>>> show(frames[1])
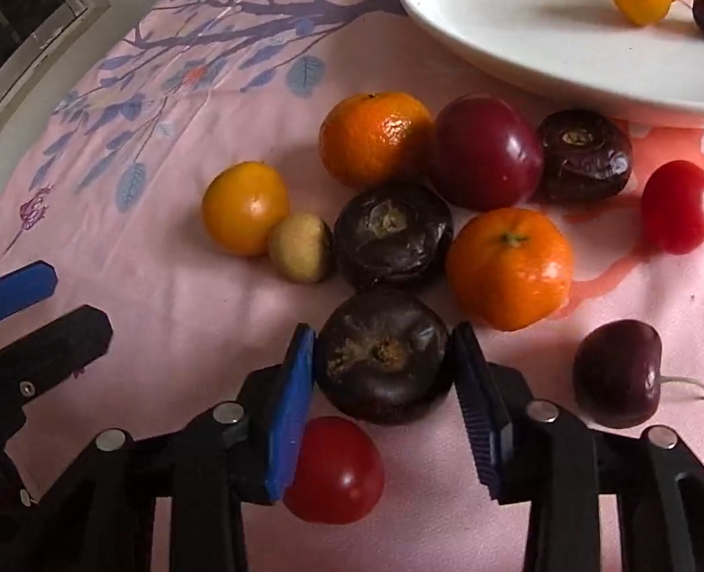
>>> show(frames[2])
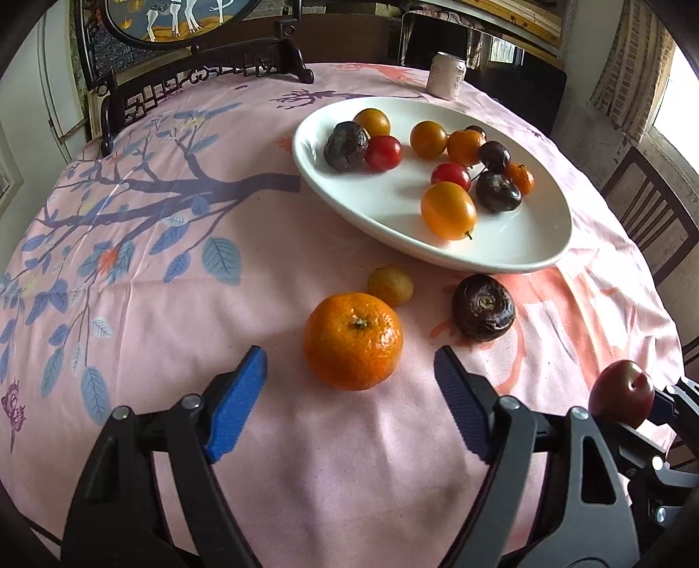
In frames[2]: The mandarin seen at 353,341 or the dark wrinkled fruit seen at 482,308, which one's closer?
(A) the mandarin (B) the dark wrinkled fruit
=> A
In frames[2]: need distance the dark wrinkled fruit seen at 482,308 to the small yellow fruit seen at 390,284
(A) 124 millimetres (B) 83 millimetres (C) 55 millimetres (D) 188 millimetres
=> C
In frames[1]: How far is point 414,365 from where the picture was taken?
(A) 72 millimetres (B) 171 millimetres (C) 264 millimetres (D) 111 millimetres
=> D
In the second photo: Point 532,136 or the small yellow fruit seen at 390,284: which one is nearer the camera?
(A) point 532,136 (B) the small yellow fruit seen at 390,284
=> B
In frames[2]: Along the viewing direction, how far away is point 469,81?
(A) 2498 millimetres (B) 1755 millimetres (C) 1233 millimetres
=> B
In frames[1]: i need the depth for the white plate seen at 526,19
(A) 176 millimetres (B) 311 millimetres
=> A
